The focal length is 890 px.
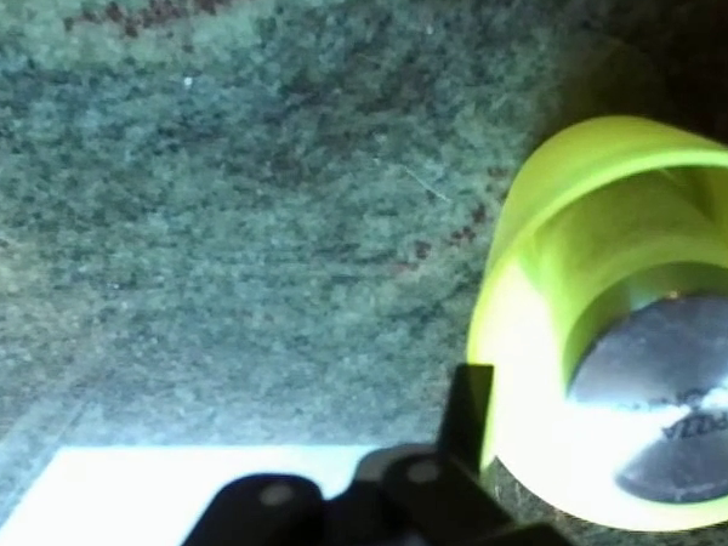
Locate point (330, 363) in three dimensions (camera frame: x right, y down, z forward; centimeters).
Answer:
(-0.9, 2.6, 25.6)

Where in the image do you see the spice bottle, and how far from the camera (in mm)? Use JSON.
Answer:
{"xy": [693, 396], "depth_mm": 147}

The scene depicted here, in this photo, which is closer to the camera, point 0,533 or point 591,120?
point 591,120

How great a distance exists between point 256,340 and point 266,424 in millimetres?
27

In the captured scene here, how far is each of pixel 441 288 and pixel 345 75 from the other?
0.201 feet

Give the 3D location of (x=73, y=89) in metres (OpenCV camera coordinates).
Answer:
(-0.070, -0.045, 0.235)

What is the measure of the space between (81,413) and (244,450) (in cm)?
4.7

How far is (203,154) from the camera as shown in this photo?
237mm

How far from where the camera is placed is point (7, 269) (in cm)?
25.4

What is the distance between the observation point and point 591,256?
0.552ft

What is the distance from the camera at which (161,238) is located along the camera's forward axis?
0.810ft

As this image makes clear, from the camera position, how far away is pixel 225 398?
0.866 feet

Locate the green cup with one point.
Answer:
[613,140]

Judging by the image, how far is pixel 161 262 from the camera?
25.0cm

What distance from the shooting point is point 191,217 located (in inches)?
9.61

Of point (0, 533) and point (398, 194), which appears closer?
point (398, 194)

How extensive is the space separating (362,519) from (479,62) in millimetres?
137

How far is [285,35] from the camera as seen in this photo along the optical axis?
22.4 cm
